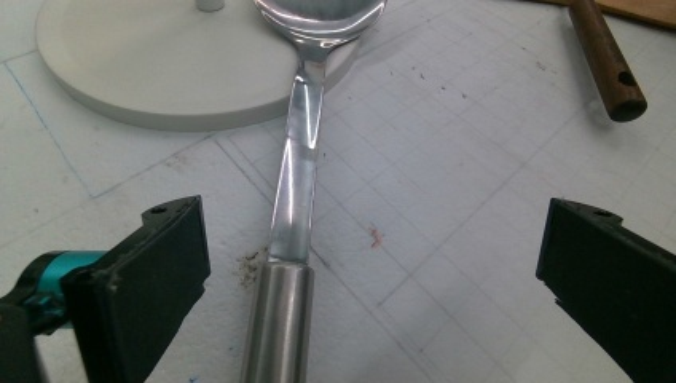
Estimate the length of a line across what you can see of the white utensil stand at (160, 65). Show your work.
Actual size ≈ 14.0 cm
Edges: (47, 65), (295, 65)
Apparent size = 295 - 47 = 248 px
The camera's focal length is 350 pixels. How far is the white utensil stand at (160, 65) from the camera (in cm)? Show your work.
Depth = focal length * actual size / apparent size = 350 * 14.0 / 248 = 19.8 cm
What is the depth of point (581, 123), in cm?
21.8
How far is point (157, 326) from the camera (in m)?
0.070
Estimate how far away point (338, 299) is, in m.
0.148
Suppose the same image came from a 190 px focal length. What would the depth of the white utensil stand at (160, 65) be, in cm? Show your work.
Depth = focal length * actual size / apparent size = 190 * 14.0 / 248 = 10.7 cm
